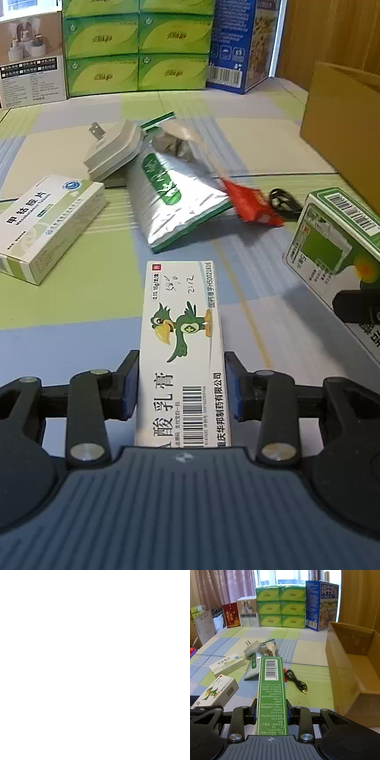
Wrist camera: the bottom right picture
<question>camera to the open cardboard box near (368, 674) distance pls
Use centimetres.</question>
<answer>Approximately 37.9cm</answer>
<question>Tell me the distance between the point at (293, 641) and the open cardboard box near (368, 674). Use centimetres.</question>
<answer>Approximately 35.6cm</answer>
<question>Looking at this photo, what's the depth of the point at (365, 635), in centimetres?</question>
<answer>Approximately 40.5cm</answer>
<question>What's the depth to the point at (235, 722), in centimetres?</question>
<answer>Approximately 6.6cm</answer>
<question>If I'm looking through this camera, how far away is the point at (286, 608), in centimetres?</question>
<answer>Approximately 61.1cm</answer>
